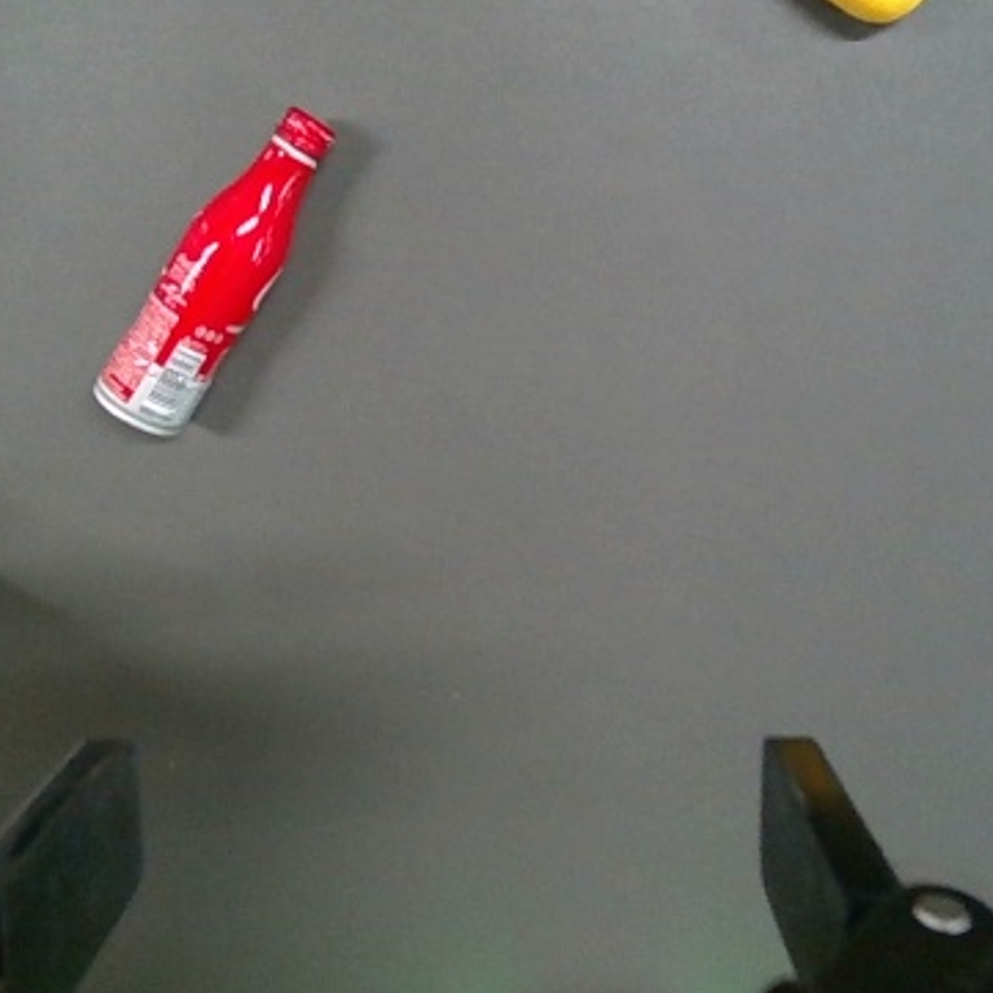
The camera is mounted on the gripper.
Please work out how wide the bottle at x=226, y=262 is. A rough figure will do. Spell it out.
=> Five centimetres
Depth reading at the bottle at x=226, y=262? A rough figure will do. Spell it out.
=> Fifty-four centimetres
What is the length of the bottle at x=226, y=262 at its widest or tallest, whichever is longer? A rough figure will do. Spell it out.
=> Nineteen centimetres
